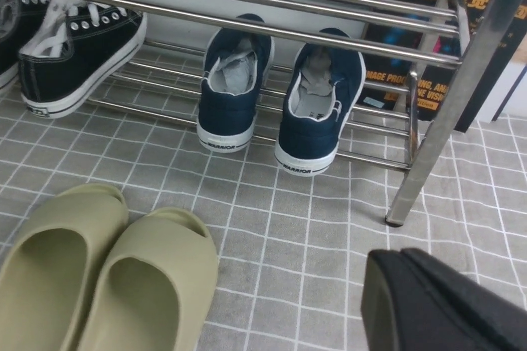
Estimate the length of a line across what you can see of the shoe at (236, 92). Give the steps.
Actual size ≈ 6.5 cm
Edges: (201, 86), (257, 96)
Size in pixels = √((257 - 201)² + (96 - 86)²) = 57 px
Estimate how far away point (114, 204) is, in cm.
51.7
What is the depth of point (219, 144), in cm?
52.5
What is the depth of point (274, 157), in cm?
64.2
